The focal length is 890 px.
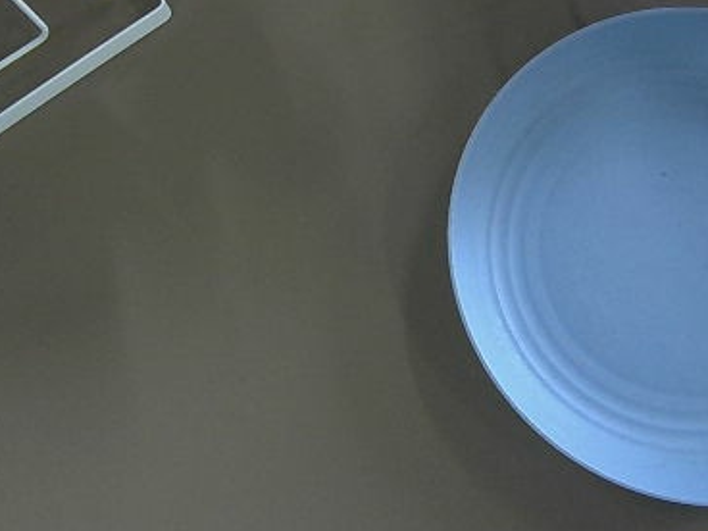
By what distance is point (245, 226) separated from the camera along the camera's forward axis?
1.443 feet

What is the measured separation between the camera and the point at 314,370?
0.428 meters

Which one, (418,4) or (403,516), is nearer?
(403,516)

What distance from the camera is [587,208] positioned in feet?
1.411

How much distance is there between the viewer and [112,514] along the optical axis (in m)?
0.422

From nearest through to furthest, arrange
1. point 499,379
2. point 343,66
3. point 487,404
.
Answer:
point 499,379 → point 487,404 → point 343,66

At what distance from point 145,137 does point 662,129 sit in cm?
25.7

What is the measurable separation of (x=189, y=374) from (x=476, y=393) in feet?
0.445

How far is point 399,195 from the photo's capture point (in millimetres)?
439

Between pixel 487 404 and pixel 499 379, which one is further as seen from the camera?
pixel 487 404

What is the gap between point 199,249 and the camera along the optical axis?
0.439 m

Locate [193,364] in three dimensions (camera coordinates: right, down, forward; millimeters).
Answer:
(-76, 47, 431)

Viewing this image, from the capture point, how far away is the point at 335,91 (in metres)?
0.448

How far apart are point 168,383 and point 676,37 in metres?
0.295

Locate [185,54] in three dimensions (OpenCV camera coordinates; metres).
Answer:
(-0.087, -0.108, 0.455)

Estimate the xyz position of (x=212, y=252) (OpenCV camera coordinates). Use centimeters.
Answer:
(-6.9, -0.6, 43.8)

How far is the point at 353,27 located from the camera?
45.3 cm

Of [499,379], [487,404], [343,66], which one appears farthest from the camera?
[343,66]

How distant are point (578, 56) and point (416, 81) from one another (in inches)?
3.15

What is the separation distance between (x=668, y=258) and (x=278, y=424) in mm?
200

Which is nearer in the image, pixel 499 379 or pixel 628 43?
pixel 499 379

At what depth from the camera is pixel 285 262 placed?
1.431ft

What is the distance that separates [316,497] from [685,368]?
0.180m
